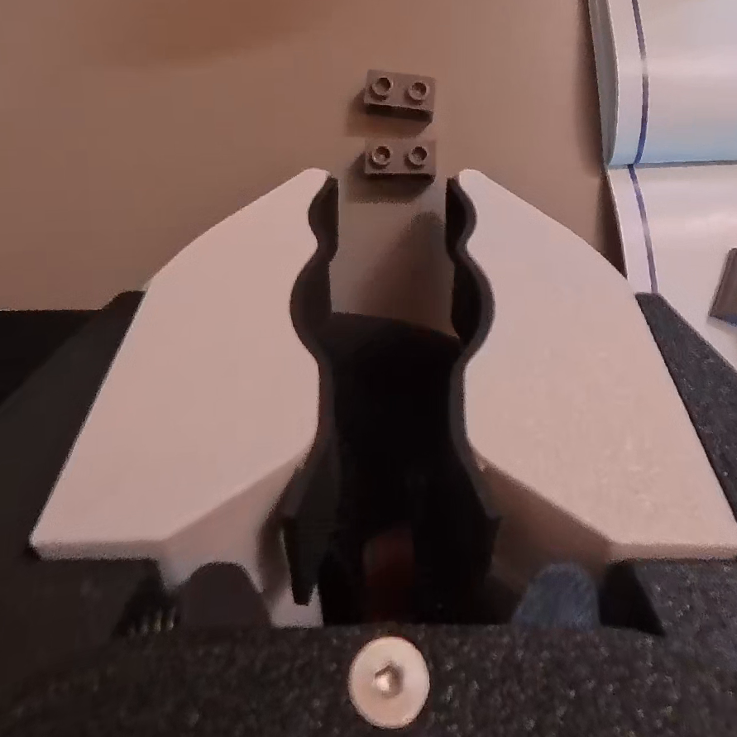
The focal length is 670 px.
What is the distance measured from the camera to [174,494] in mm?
73

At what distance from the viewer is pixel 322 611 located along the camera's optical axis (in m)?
0.150

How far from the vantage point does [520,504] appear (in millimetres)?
72

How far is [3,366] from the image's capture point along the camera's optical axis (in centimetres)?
14.2

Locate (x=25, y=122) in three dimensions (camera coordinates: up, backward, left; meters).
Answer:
(0.060, -0.155, 0.082)

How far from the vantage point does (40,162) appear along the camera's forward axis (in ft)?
0.510

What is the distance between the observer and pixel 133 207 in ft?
0.510

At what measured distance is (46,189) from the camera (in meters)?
0.156

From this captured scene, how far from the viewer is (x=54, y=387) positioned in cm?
8.3

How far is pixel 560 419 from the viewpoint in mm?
79
